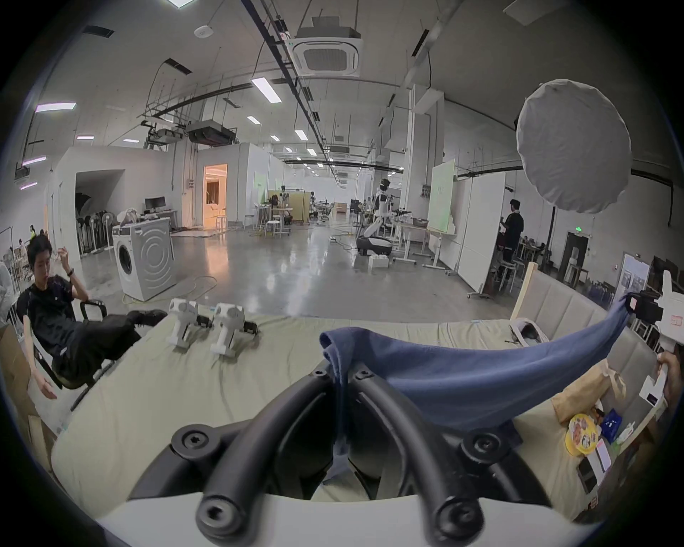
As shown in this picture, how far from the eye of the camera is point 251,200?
5954mm

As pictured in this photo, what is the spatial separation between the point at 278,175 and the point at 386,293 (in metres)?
6.03

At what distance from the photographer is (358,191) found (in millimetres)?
6462

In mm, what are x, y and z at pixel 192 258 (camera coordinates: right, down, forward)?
(-2736, -298, 3047)

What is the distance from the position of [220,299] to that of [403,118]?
6.72 meters

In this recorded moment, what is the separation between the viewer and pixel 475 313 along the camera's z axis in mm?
2038

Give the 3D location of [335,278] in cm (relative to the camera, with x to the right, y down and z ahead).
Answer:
(-8.6, 5.0, 279.0)

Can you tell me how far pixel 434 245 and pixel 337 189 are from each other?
381.4 centimetres

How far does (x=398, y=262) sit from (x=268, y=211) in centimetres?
421.4

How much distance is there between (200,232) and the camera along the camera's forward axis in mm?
5012

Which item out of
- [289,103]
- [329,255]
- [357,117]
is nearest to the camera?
[329,255]

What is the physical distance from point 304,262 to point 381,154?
16.610ft

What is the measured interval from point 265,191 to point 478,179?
643.5 cm

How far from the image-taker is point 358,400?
0.256ft

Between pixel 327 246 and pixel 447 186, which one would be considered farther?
pixel 327 246

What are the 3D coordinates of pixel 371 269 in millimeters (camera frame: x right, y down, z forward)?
(480, -92, 3279)

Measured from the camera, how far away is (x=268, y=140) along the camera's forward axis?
593.9 cm

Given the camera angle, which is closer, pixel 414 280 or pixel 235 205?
pixel 414 280

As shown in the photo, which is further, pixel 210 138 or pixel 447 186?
pixel 210 138

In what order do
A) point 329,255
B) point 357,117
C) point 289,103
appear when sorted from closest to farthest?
1. point 329,255
2. point 289,103
3. point 357,117

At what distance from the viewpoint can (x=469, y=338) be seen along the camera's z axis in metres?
0.82

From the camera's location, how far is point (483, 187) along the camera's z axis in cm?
234.1

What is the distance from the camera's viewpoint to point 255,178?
5895mm
